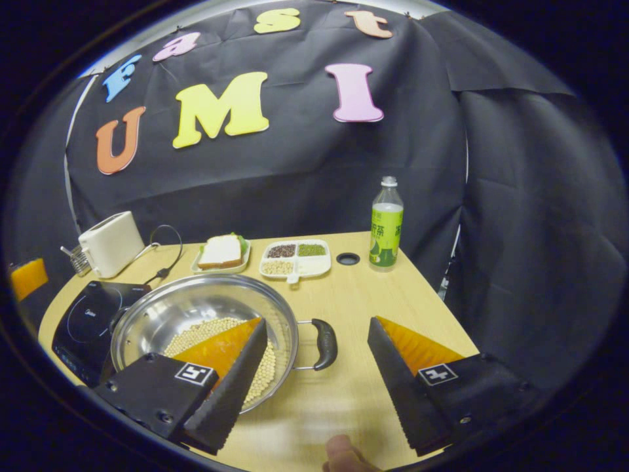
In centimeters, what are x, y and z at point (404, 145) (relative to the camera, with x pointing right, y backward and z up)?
(31.3, -62.9, 35.9)

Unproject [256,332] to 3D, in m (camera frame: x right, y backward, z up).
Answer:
(-0.037, -0.118, -0.069)

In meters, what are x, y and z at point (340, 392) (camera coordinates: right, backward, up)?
(0.030, -0.184, -0.211)

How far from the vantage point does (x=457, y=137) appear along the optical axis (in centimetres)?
56.6

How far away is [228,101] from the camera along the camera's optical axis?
556 millimetres

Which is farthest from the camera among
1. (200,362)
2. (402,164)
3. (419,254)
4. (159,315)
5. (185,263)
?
(419,254)

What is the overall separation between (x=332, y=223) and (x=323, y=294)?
16.64 inches

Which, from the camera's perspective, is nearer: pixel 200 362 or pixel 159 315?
pixel 200 362

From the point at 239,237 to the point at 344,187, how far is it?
39.3 cm

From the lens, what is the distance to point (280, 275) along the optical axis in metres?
0.426

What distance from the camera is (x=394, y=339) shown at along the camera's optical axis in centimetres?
10.3

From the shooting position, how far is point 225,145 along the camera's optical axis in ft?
2.033

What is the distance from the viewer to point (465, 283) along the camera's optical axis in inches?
26.18

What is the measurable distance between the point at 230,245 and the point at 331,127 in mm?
520

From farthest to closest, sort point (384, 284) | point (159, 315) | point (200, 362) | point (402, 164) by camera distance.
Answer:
point (402, 164) → point (384, 284) → point (159, 315) → point (200, 362)

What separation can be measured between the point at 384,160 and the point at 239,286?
629mm

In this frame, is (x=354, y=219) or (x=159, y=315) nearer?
(x=159, y=315)

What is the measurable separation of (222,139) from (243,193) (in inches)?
9.23

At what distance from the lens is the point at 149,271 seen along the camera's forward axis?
46.2cm

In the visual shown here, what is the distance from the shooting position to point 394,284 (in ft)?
1.229

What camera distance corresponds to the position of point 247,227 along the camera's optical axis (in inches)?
29.04

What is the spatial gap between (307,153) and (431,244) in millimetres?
609

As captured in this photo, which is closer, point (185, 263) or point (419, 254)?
point (185, 263)
